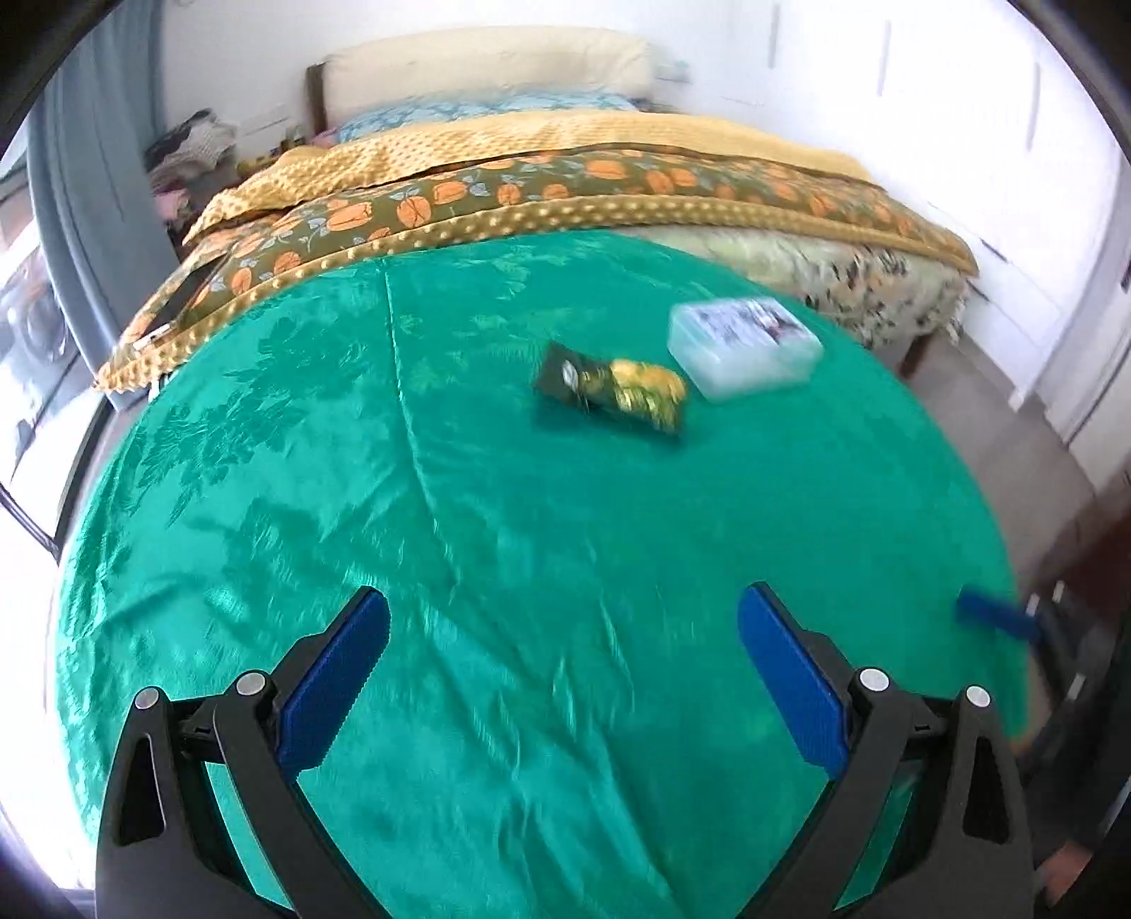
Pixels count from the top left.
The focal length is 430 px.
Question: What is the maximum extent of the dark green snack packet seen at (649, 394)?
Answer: Maybe 7.7cm.

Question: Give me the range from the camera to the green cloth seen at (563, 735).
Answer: 13.1cm.

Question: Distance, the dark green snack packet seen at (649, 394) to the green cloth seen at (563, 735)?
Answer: Straight line: 16.4cm.

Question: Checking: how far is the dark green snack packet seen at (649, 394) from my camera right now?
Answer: Approximately 21.8cm.

